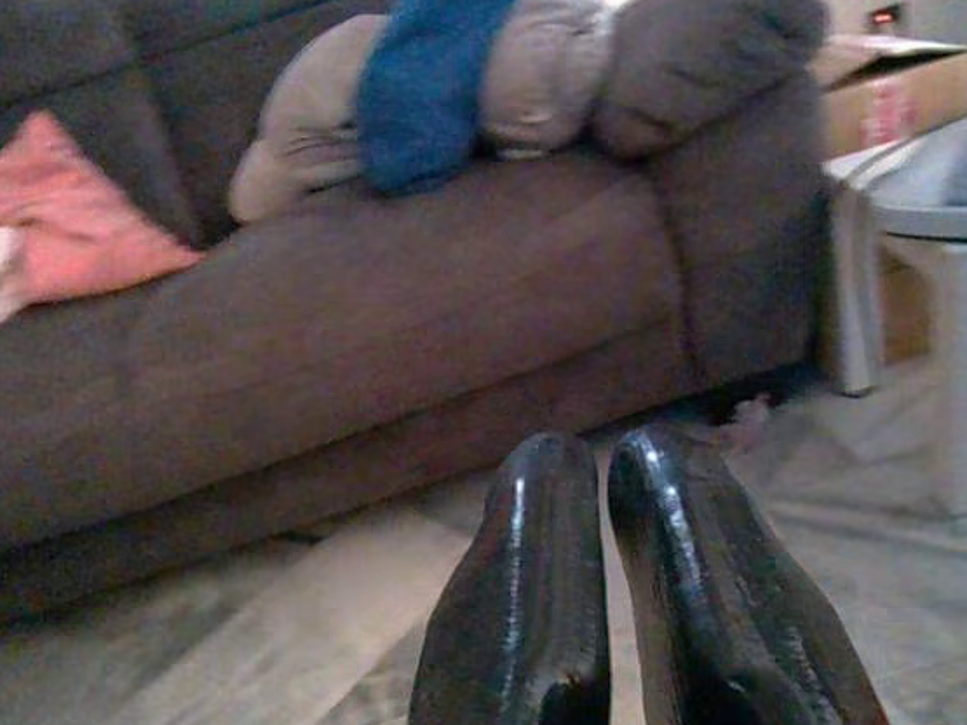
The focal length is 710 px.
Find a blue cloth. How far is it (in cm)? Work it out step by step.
Position in the image: (431, 82)
Edge pixels: (364, 69), (478, 101)
Size in pixels = sqrt((478 - 364)^2 + (101 - 69)^2) = 118 px
Actual size: about 14.6 cm
Depth = focal length * actual size / size in pixels = 710 * 14.6 / 118 = 87.8 cm
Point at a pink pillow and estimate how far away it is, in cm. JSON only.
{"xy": [75, 204], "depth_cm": 105.0}
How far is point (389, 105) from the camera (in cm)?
86.7
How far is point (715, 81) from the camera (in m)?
0.791
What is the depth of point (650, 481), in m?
0.081
